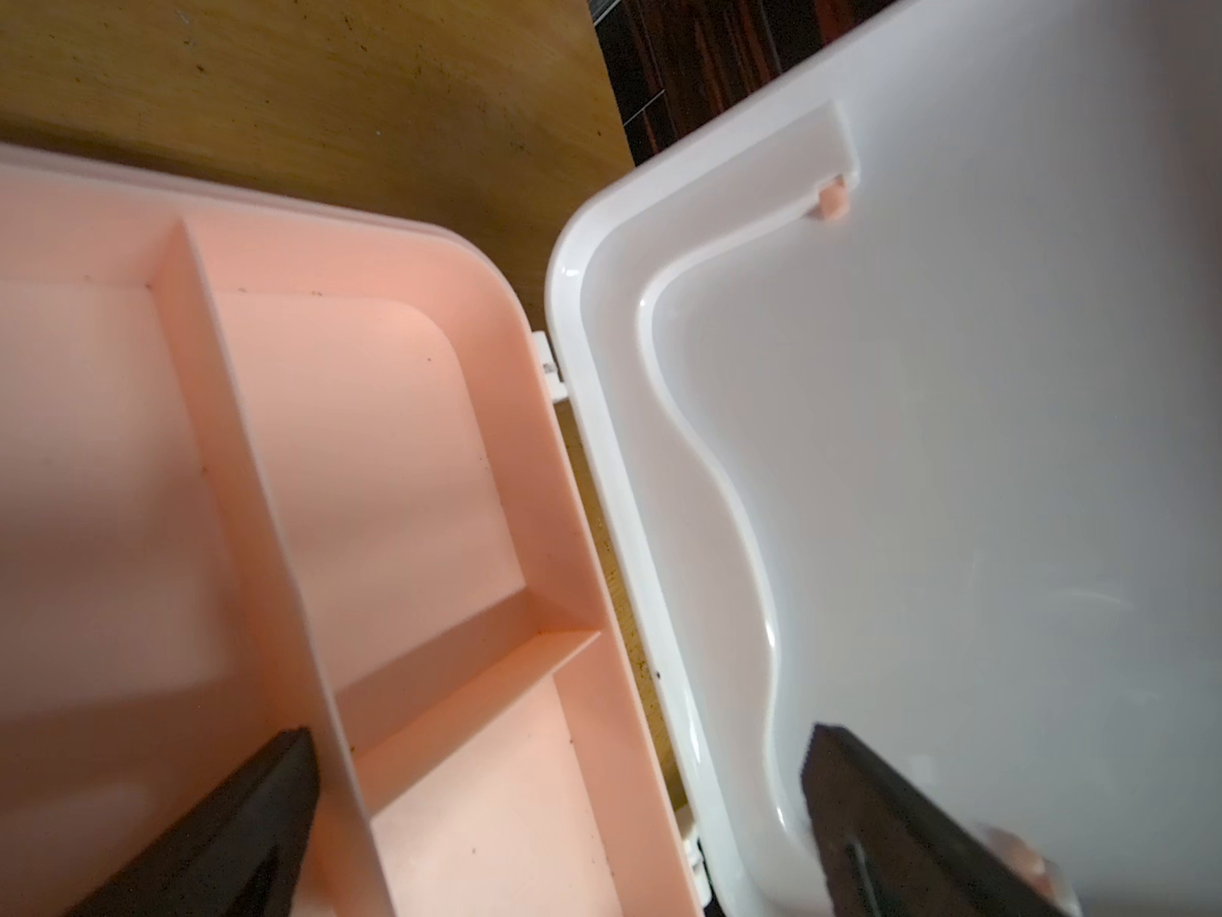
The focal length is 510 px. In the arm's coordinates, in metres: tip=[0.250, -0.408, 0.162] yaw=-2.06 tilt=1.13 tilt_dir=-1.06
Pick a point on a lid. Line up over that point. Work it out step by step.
Lid: pixel (923, 418)
Going straight down, the gripper lands at: (243, 726)
Gap right in the image ≈ 0.079 m
Gap up in the image ≈ 0.074 m
Image right, in the arm's axes = (cos(yaw), sin(yaw)) = (cos(-2.06), sin(-2.06)) = (-0.470, -0.883)
Image up, in the arm's axes = (-sin(yaw), cos(yaw)) = (0.883, -0.470)
Move = gap right · image right + gap up · image up = 0.079 · (-0.470, -0.883) + 0.074 · (0.883, -0.470) = (0.028, -0.105) m
Target = tip + move = (0.250, -0.408) + (0.028, -0.105) = (0.278, -0.513) m
Length of the move = √(0.028² + (-0.105)²) = 0.109 m
Lined up before the move (within 0.02 m)? 0.109 ≥ 0.02, so no
